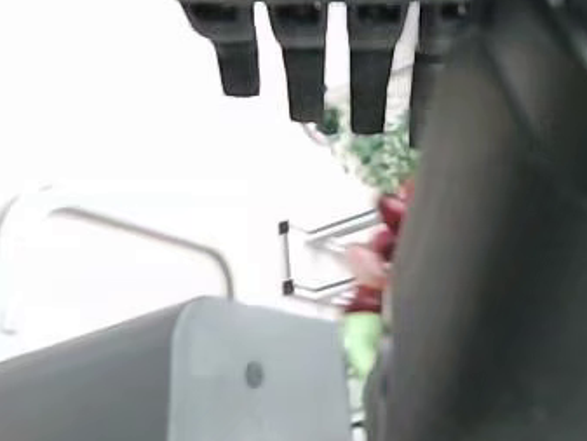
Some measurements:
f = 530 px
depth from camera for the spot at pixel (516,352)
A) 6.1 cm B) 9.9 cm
A
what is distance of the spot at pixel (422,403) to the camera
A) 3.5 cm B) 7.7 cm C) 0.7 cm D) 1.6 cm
B
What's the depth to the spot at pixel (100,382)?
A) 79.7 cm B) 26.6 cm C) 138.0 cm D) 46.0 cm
D
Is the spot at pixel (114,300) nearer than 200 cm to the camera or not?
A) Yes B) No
A
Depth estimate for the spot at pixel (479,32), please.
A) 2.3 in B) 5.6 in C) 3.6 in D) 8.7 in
A
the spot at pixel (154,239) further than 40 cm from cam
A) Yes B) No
A
